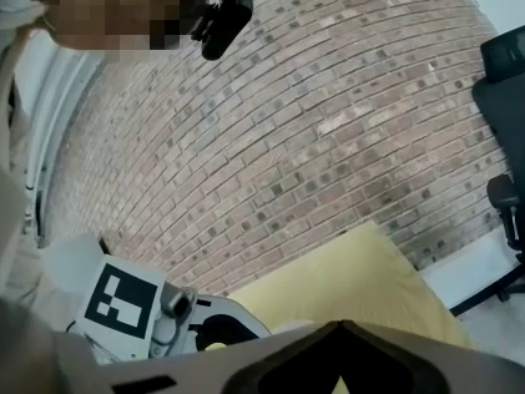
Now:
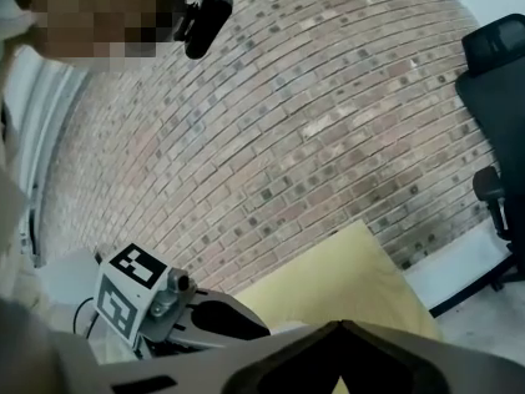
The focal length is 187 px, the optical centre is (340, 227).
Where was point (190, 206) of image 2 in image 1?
[198, 197]
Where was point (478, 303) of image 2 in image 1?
[483, 313]
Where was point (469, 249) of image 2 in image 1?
[478, 258]
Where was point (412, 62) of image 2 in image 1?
[430, 66]
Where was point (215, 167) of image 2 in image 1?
[226, 159]
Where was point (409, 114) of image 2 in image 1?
[425, 117]
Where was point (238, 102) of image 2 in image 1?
[254, 96]
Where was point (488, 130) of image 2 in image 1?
[502, 138]
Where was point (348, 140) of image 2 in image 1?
[363, 139]
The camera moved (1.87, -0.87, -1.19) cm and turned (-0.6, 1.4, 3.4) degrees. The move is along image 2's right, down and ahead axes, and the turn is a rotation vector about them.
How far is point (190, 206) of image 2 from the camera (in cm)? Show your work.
In image 1: (198, 197)
Lens distortion: too large to triangulate
Depth ≈ 73.0 cm
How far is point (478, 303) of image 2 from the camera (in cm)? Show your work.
In image 1: (483, 313)
Lens distortion: too large to triangulate
Depth ≈ 81.0 cm
